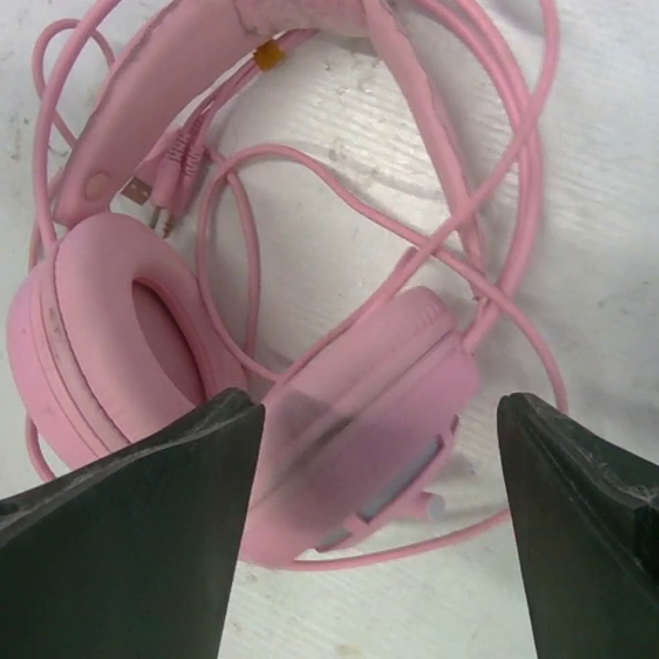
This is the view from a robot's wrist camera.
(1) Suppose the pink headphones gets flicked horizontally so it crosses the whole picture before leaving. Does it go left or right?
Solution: right
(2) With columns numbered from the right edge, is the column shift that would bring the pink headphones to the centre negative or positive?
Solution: negative
